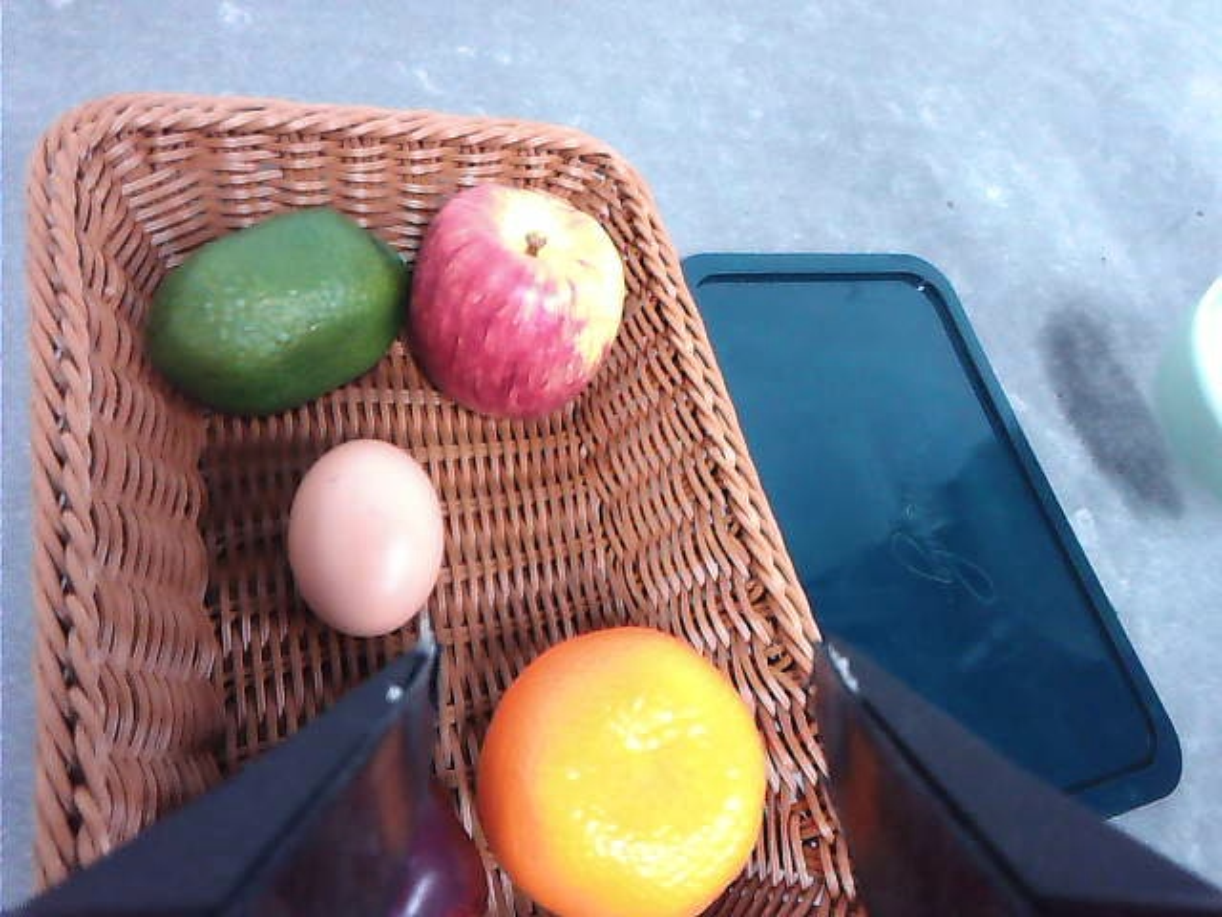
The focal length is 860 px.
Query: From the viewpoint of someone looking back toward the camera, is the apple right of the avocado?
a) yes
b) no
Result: b) no
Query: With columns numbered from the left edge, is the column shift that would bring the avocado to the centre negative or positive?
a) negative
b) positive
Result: b) positive
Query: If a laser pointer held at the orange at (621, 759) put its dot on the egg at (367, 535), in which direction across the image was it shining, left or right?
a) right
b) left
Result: b) left
